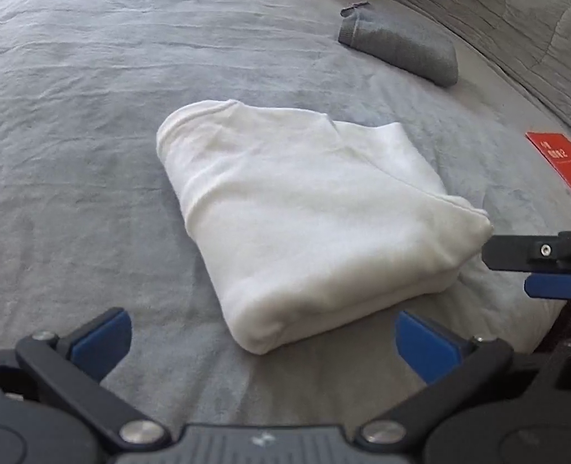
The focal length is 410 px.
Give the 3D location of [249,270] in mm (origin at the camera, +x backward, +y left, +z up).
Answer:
(-198, 17, -19)

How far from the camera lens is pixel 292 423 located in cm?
18.0

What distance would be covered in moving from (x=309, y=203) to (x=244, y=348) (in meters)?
0.089

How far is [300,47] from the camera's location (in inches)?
20.71

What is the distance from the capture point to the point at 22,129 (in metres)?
0.257

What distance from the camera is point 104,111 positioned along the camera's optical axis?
30.2cm

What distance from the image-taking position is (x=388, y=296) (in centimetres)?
23.0

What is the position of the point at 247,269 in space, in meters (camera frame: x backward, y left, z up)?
(-0.199, 0.018, -0.018)

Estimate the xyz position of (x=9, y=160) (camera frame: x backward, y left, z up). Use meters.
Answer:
(-0.231, 0.186, 0.047)

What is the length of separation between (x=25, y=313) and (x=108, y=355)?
9.0 centimetres

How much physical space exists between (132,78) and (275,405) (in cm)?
31.3

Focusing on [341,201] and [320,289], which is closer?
[320,289]

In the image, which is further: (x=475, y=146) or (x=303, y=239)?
(x=475, y=146)

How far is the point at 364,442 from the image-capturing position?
0.064 m

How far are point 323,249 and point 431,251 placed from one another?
0.233 feet

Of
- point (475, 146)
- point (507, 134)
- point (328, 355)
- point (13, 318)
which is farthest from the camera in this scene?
point (507, 134)

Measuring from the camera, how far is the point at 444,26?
2.908 feet

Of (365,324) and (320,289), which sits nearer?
(320,289)

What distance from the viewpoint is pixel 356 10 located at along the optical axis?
24.28 inches

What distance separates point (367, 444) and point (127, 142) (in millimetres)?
279

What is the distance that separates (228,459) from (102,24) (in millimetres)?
516

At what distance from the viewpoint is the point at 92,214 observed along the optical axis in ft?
0.750

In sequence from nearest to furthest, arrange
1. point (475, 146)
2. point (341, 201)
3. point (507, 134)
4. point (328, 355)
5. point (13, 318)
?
point (13, 318)
point (328, 355)
point (341, 201)
point (475, 146)
point (507, 134)
